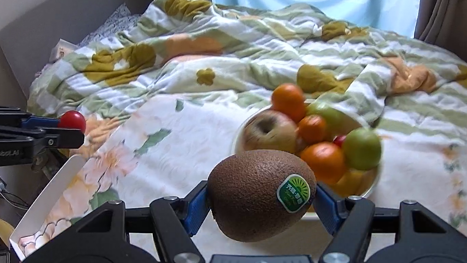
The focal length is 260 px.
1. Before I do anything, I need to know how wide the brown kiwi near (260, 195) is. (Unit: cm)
About 5.4 cm.
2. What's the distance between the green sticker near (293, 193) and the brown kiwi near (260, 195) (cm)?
About 1.6 cm.
